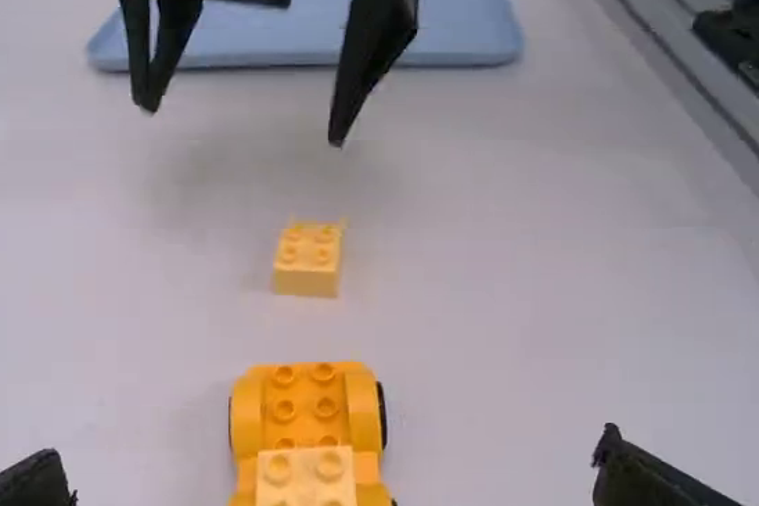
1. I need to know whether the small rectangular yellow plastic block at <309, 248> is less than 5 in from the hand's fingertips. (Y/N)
N
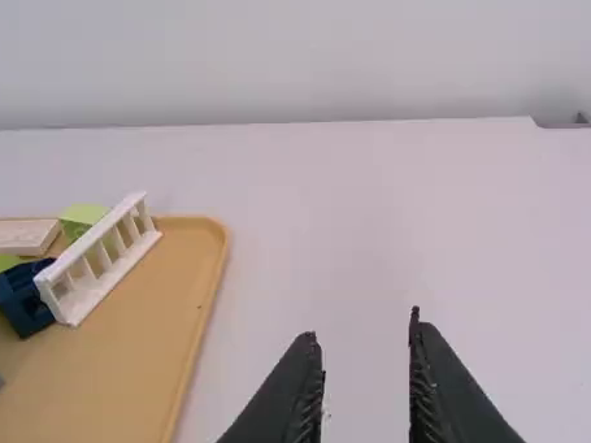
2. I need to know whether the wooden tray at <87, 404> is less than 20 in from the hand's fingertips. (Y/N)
Y
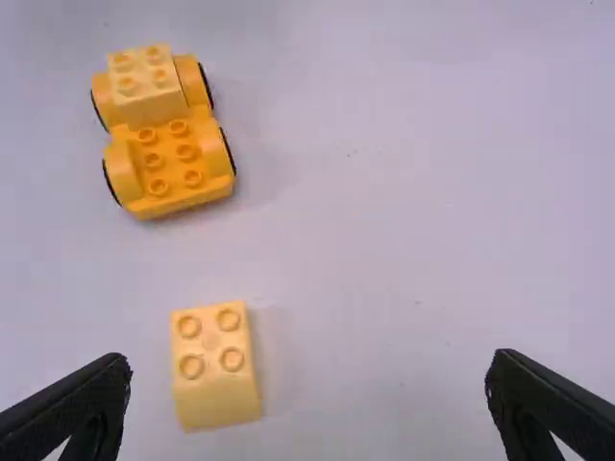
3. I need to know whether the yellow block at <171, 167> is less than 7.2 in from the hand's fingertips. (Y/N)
Y
